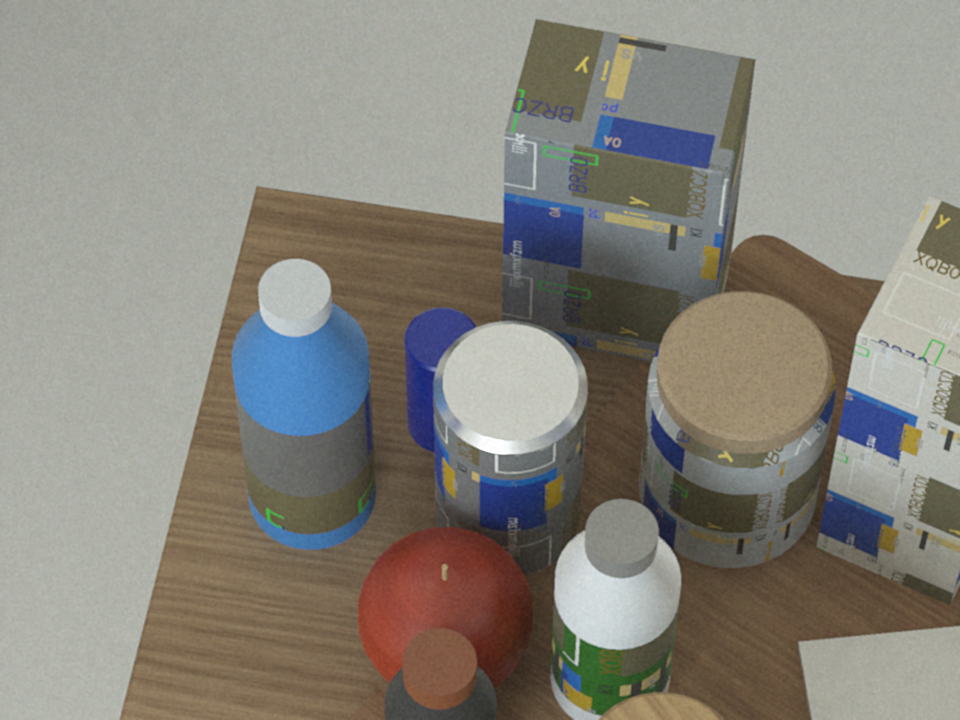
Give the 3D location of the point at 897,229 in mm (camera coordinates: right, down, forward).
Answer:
(334, -105, 2653)

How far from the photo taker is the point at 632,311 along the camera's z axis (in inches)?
59.98

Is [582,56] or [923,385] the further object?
[582,56]

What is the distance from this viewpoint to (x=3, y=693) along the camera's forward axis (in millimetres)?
2443

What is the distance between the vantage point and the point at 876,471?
1428 mm

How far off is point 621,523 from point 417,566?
110mm

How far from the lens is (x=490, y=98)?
106.99 inches

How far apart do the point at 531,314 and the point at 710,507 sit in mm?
149

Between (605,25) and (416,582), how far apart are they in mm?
1392

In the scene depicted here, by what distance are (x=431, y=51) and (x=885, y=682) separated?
1.352m

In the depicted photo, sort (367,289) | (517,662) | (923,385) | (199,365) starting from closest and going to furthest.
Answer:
(923,385) → (517,662) → (367,289) → (199,365)

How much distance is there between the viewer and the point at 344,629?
58.60 inches

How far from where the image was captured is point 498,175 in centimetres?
267.9

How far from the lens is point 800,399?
1410mm

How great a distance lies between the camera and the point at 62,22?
2756 mm

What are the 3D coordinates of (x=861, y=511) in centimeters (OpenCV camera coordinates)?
(16.8, 6.7, 146.2)

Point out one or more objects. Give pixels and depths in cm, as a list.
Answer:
- can (511, 439): 139.7 cm
- box (620, 184): 143.7 cm

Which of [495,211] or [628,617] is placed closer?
[628,617]
